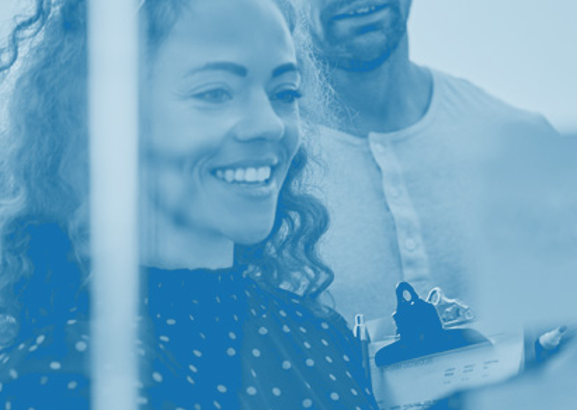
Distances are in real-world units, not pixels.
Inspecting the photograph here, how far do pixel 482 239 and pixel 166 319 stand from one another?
0.26 metres

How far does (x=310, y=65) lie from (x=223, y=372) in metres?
0.26

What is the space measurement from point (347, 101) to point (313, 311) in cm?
17

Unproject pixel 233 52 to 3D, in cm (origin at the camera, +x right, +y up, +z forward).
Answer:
(-4, 11, 77)

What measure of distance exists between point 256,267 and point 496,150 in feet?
0.72

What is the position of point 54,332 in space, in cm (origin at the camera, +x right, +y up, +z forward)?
(-17, -9, 72)

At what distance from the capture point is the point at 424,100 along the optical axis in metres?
0.89

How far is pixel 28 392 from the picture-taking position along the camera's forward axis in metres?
0.69

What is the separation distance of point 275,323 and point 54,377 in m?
0.19

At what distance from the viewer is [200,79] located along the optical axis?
0.77 metres

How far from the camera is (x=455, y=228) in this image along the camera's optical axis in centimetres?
85

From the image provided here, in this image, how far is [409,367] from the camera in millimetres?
833

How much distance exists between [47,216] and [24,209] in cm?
2

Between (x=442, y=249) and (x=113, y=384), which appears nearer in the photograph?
(x=113, y=384)

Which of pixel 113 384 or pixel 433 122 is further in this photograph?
pixel 433 122

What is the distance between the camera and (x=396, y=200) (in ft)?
2.86

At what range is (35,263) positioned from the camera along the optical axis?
30.3 inches

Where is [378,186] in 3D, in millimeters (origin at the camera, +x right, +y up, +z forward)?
(73, 15, 871)

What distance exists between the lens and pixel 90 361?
0.70 meters

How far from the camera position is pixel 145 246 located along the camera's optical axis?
0.77 m

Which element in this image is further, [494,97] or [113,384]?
[494,97]
